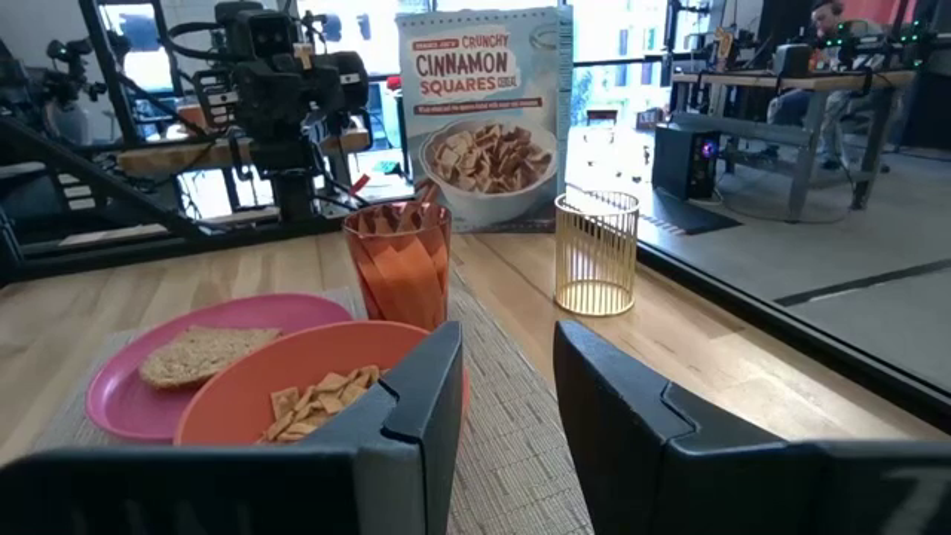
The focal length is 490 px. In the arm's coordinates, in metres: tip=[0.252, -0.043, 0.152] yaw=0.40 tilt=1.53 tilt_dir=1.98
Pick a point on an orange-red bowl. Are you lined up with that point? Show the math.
Orange-red bowl: at (226, 418)
Going straight down, the gripper lands: below the image
Error right in the image ≈ -0.158 m
Error up in the image ≈ 0.127 m
Image right, in the arm's axes = (cos(yaw), sin(yaw)) = (cos(0.40), sin(0.40)) = (0.921, 0.389)
Image up, in the arm's axes = (-sin(yaw), cos(yaw)) = (-0.389, 0.921)
Move = error right * image right + error up * image up = -0.158 * (0.921, 0.389) + 0.127 * (-0.389, 0.921) = (-0.195, 0.056) m
Target = tip + move = (0.252, -0.043) + (-0.195, 0.056) = (0.057, 0.013) m
Distance to move = sqrt((-0.195)^2 + 0.056^2) = 0.203 m
Lined up (within 0.02 m)? 0.203 >= 0.02, so no
